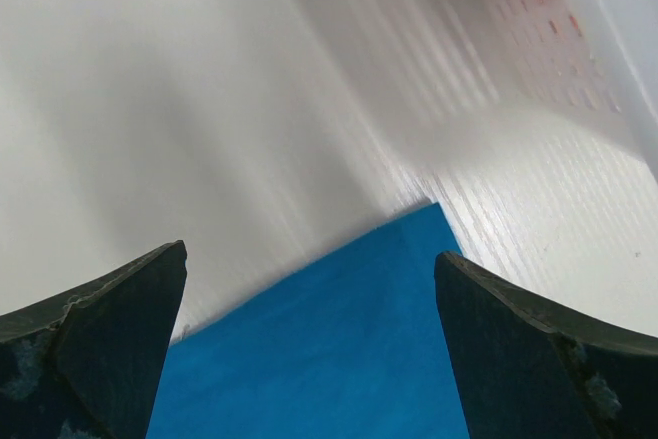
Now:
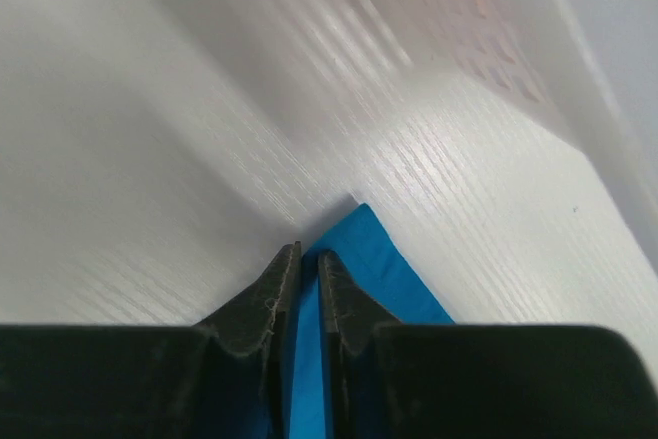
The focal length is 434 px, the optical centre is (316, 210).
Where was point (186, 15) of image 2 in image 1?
[334, 37]
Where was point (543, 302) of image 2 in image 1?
hidden
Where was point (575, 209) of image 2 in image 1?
[636, 252]
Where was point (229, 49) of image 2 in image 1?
[360, 65]
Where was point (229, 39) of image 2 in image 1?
[361, 58]
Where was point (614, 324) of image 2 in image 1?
out of view
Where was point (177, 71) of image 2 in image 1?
[319, 75]
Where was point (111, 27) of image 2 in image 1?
[281, 38]
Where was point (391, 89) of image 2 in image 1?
[479, 115]
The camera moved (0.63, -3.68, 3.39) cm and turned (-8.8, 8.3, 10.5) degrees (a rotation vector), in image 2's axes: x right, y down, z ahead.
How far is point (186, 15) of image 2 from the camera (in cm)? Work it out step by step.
In image 1: (334, 37)
Lens distortion: small
With the camera's turn undone = (334, 37) rotated by (8.8, -8.3, -10.5) degrees = (229, -42)
Disparity in y = -42 - 15 = -57 px
Pixels from centre = -42 - 210 = -252 px
Depth = (focal length * move down - pixels from centre * move ahead) / disparity = (434 * (-3.68) - (-252) * 3.39) / (-57) = (-1597.12 - (-854.28)) / (-57) = -742.84 / (-57) = 13.0 cm
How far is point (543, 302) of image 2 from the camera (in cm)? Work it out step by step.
In image 1: hidden, so can't triangulate
Estimated depth: about 19.4 cm
